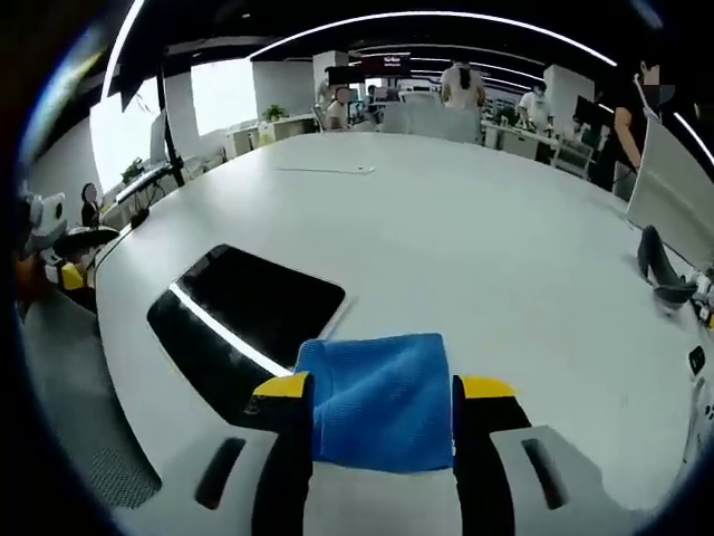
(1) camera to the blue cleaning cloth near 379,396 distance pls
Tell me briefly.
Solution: 13.7 cm from the camera.
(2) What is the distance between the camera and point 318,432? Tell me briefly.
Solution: Approximately 11.9 cm.
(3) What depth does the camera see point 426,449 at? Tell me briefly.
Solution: Around 11.0 cm.
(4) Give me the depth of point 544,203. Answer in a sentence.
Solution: Point 544,203 sits about 38.9 cm away.
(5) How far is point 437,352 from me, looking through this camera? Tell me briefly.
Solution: Maybe 16.1 cm.
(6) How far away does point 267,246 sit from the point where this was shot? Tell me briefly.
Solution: Close to 28.1 cm.
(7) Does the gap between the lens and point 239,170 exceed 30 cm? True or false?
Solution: true
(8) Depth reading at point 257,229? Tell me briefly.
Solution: Close to 31.5 cm.
